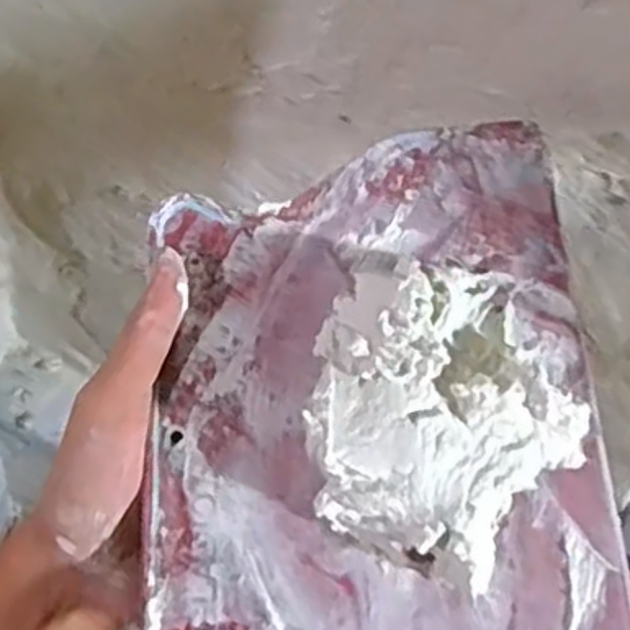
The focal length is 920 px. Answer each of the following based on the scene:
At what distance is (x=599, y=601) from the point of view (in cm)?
29.3

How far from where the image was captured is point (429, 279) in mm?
304

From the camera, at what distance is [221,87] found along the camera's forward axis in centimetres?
43.1

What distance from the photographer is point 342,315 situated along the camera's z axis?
302 mm

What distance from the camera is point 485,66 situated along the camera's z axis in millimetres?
383

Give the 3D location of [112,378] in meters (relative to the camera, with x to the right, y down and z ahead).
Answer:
(-0.069, 0.021, 0.309)

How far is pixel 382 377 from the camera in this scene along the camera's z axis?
0.293 m

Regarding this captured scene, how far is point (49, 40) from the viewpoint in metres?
0.460

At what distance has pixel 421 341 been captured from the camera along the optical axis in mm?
289

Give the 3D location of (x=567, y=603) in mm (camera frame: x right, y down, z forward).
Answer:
(69, 80, 294)

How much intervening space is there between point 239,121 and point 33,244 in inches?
12.30

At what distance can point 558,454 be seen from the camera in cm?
30.3

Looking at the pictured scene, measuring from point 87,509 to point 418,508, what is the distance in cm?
10.7

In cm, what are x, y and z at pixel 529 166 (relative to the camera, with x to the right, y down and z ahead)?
(7.4, -5.4, 33.6)

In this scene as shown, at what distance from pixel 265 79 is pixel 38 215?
257 millimetres

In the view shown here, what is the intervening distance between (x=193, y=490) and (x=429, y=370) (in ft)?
0.290
